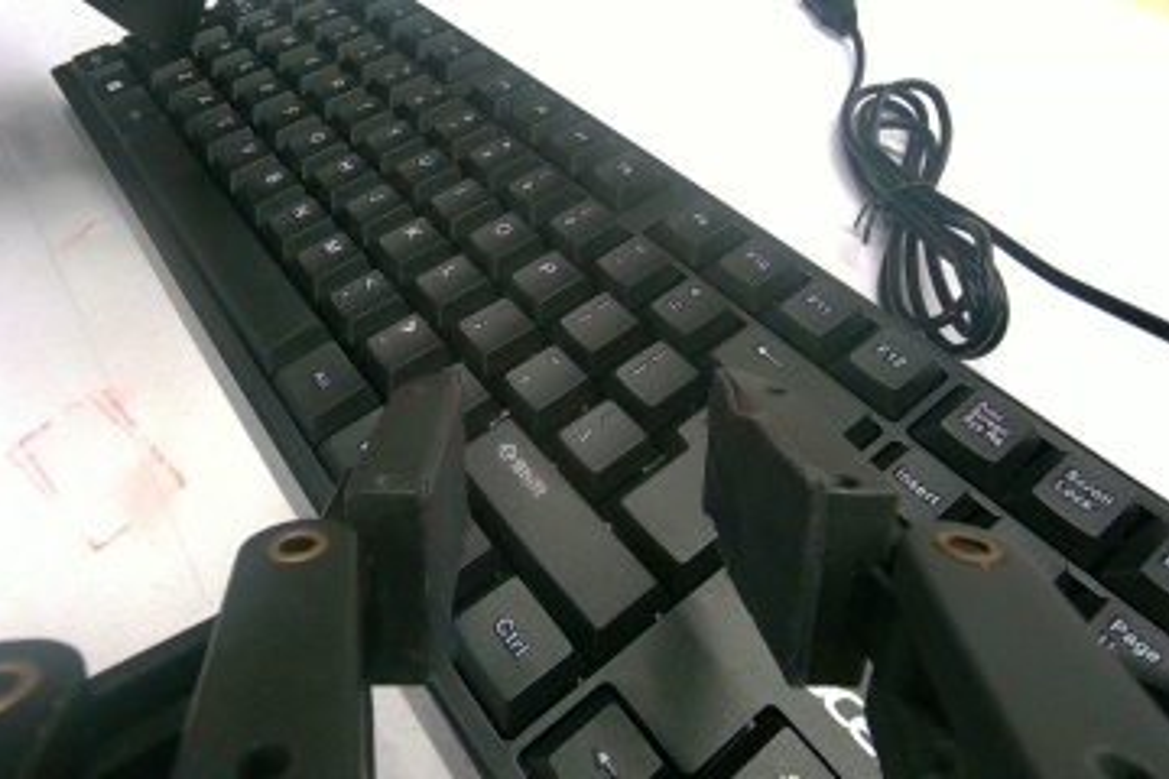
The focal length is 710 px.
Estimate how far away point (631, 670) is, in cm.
11.9
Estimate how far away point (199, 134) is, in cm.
21.8
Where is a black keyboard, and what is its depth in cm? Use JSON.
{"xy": [414, 222], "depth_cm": 18.5}
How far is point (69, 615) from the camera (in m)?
0.146
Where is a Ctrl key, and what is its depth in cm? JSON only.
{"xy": [514, 654], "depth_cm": 11.9}
